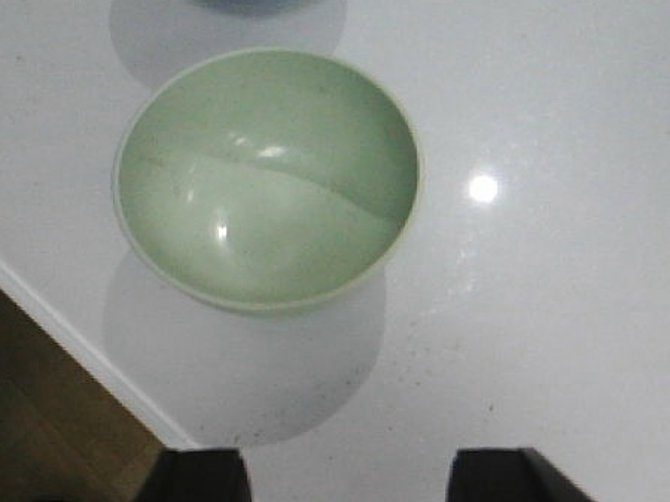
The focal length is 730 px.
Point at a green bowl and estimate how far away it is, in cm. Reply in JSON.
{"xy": [268, 169], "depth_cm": 36.5}
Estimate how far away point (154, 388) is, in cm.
34.2
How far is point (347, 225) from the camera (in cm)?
35.3
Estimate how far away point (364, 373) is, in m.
0.345
